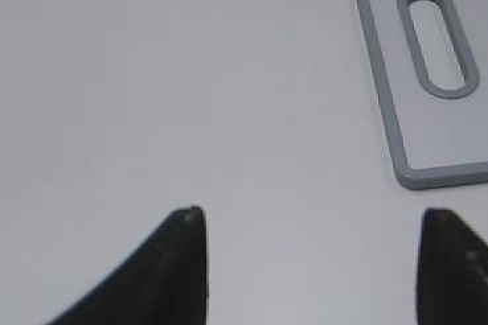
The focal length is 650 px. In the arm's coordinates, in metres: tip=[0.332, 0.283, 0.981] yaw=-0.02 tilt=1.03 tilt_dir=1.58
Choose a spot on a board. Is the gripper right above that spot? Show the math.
Board: at (402, 145)
Where the gripper would land: below the picture
Gap right in the picture ≈ 0.051 m
Gap up in the picture ≈ 0.168 m
Picture right, in the arm's axes = (cos(yaw), sin(yaw)) = (cos(-0.02), sin(-0.02)) = (1.000, -0.020)
Picture up, in the arm's axes = (-sin(yaw), cos(yaw)) = (0.020, 1.000)
Move = gap right * picture right + gap up * picture up = 0.051 * (1.000, -0.020) + 0.168 * (0.020, 1.000) = (0.054, 0.167) m
Target = tip + move = (0.332, 0.283) + (0.054, 0.167) = (0.386, 0.450) m
Length of the move = sqrt(0.054^2 + 0.167^2) = 0.176 m
Lined up (within 0.02 m)? 0.176 >= 0.02, so no
